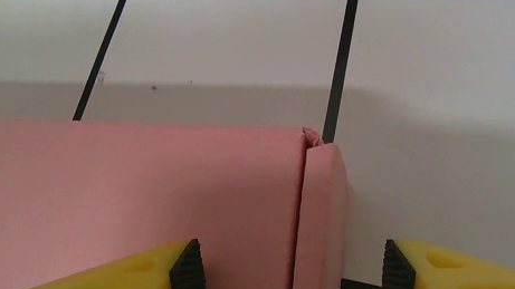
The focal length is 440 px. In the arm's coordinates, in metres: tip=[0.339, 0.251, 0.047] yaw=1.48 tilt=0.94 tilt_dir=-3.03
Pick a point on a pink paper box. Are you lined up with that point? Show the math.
Pink paper box: at (117, 198)
Going straight down, the gripper lands at: (298, 267)
Offset right in the picture: about -0.055 m
Offset up in the picture: about 0.021 m
Picture right, in the arm's axes = (cos(yaw), sin(yaw)) = (cos(1.48), sin(1.48)) = (0.091, 0.996)
Picture up, in the arm's axes = (-sin(yaw), cos(yaw)) = (-0.996, 0.091)
Move = offset right * picture right + offset up * picture up = -0.055 * (0.091, 0.996) + 0.021 * (-0.996, 0.091) = (-0.026, -0.053) m
New position = tip + move = (0.339, 0.251) + (-0.026, -0.053) = (0.313, 0.198) m
Length of the move = sqrt((-0.026)^2 + (-0.053)^2) = 0.059 m
Lined up (within 0.02 m)? 0.059 >= 0.02, so no
